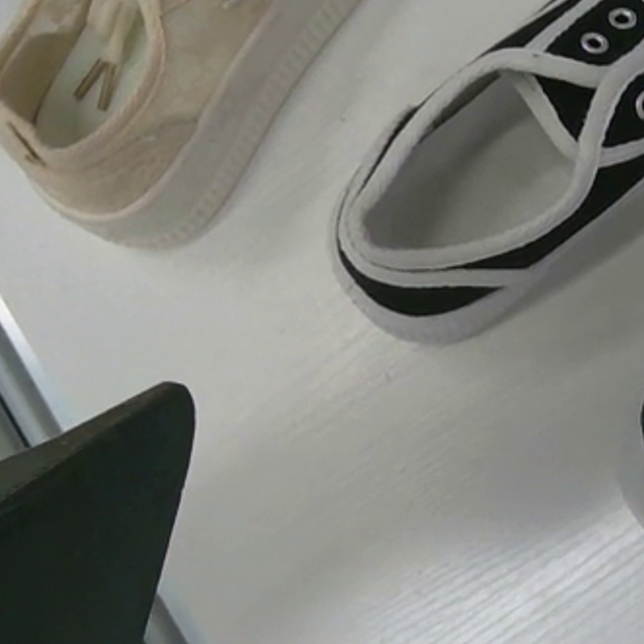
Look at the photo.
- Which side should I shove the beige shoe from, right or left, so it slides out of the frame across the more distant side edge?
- left
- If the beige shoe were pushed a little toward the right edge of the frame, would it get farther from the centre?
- no
